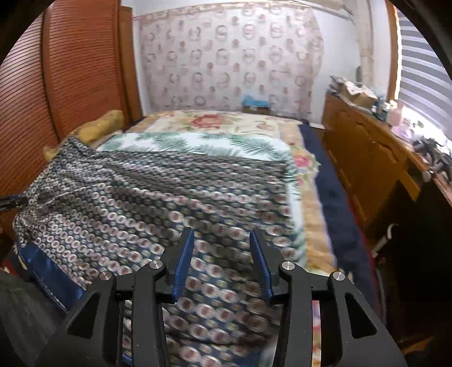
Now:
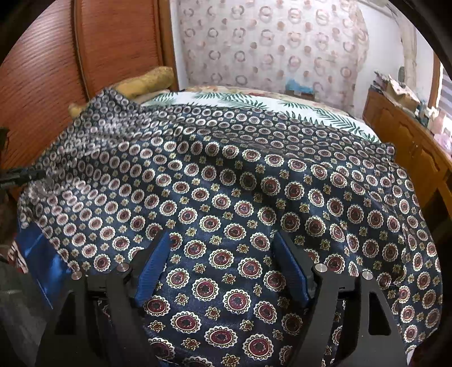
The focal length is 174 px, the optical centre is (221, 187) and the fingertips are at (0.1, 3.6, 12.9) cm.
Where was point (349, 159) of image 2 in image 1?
[227, 184]
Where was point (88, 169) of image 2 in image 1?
[63, 206]
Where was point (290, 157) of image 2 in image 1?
[177, 192]
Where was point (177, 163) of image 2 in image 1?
[112, 200]
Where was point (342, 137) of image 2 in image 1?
[232, 165]
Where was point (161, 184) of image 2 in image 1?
[103, 215]
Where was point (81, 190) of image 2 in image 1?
[60, 220]
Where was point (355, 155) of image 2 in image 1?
[235, 179]
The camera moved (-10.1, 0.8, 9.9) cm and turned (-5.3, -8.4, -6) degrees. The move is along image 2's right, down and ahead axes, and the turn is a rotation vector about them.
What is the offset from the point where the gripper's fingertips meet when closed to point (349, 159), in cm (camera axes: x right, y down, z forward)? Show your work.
Same point in image 1: (227, 184)
Lens distortion: too large to triangulate
Depth ≈ 16.2 cm
Right of the camera ≈ 15.0 cm
Down from the camera ≈ -3.3 cm
Offset = (right, down, depth) - fingertips = (15.0, -3.3, 16.2) - (0.1, 3.6, 12.9) = (14.9, -6.9, 3.3) cm
Between the fingers? no
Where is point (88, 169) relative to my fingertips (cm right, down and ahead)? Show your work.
Same point in image 1: (63, 206)
Lens distortion: too large to triangulate
Depth ≈ 18.2 cm
Right of the camera ≈ -17.8 cm
Down from the camera ≈ -2.3 cm
Offset = (right, down, depth) - fingertips = (-17.8, -2.3, 18.2) - (0.1, 3.6, 12.9) = (-17.9, -5.9, 5.3) cm
Between the fingers? no
